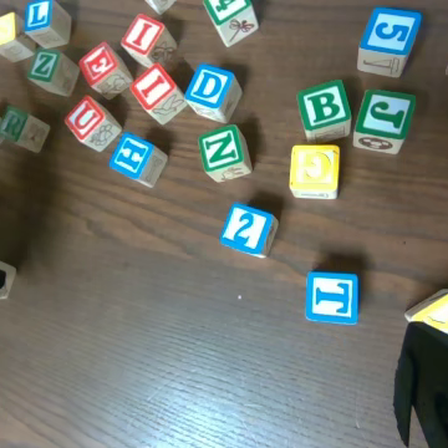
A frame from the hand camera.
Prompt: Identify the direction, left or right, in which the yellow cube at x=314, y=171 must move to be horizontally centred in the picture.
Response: left

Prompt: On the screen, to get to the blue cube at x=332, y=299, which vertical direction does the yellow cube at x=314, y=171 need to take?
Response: down

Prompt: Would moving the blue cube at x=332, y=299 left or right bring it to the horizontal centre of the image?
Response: left

